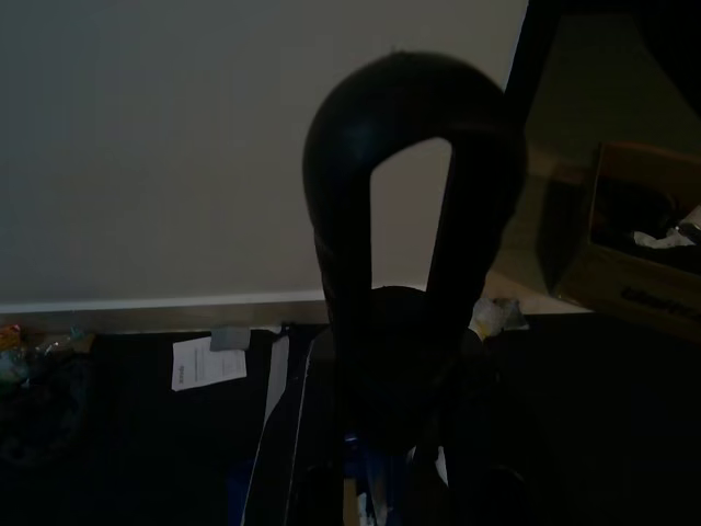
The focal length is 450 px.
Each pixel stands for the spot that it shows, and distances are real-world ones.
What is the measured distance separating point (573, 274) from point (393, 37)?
60.0cm

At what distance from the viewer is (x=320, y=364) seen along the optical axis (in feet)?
0.263

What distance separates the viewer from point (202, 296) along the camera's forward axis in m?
0.810

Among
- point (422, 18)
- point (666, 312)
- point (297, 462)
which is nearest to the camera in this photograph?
point (297, 462)

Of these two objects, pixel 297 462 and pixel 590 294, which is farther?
pixel 590 294

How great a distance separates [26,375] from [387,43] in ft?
2.763

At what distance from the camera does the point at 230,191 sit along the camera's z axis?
0.591 meters

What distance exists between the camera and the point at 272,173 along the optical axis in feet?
1.863

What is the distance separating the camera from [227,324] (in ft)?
2.837

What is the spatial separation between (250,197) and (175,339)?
0.413 meters

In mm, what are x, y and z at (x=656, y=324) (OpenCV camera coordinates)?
(582, 129, 828)

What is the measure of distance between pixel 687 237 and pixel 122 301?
3.522 ft

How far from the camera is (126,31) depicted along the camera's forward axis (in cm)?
42.1

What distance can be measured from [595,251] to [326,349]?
2.667 feet

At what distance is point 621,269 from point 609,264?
2.1 centimetres

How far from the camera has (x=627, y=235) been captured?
85.1cm

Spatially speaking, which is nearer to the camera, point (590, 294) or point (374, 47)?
point (374, 47)

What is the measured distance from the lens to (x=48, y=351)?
844 millimetres

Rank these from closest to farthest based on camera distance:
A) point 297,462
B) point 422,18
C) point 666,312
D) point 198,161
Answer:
point 297,462 < point 422,18 < point 198,161 < point 666,312

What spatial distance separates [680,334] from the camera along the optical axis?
0.822 m

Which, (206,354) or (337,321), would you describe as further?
(206,354)

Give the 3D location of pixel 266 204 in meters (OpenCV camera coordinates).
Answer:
(-0.113, -0.073, 0.614)

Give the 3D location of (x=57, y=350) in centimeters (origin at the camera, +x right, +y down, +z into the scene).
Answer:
(-55.7, 17.9, 84.6)
